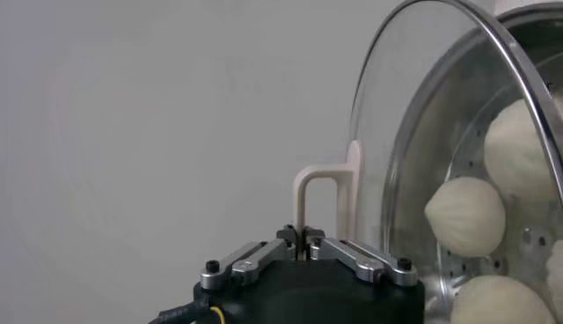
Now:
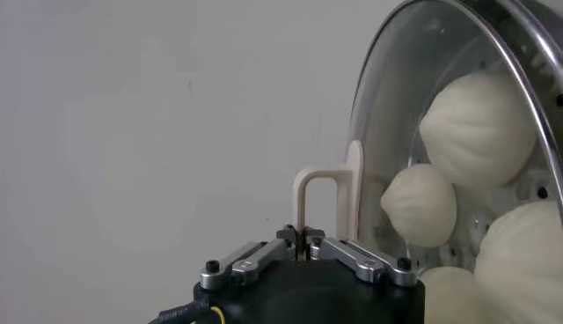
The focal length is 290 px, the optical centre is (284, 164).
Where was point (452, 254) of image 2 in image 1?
[496, 263]
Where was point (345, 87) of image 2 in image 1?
[381, 102]
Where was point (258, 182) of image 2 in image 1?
[287, 185]
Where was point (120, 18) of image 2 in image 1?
[174, 15]
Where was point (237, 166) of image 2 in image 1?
[268, 167]
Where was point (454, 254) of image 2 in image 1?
[498, 264]
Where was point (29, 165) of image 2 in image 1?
[66, 145]
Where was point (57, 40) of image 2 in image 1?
[111, 30]
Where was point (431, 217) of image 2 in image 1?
[482, 227]
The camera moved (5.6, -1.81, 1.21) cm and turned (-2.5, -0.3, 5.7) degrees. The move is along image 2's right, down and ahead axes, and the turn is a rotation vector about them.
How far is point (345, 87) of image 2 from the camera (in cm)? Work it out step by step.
Same point in image 1: (381, 102)
Lens distortion: small
Without the rotation = (381, 102) rotated by (2.5, 0.3, -5.7) degrees = (376, 79)
Disparity in x = 376 − 345 = 31 px
Pixels from centre = 376 − 284 = 92 px
Depth = (focal length × move right − pixels from centre × move ahead) / disparity = (290 × 5.6 − 92 × 1.21) / 31 = (1624 − 111.32) / 31 = 1512.68 / 31 = 48.8 cm
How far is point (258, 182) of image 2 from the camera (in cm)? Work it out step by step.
Same point in image 1: (287, 185)
Lens distortion: small
Without the rotation = (287, 185) rotated by (2.5, 0.3, -5.7) degrees = (290, 172)
Disparity in x = 290 − 258 = 32 px
Pixels from centre = 290 − 284 = 6 px
Depth = (focal length × move right − pixels from centre × move ahead) / disparity = (290 × 5.6 − 6 × 1.21) / 32 = (1624 − 7.26) / 32 = 1616.74 / 32 = 50.5 cm
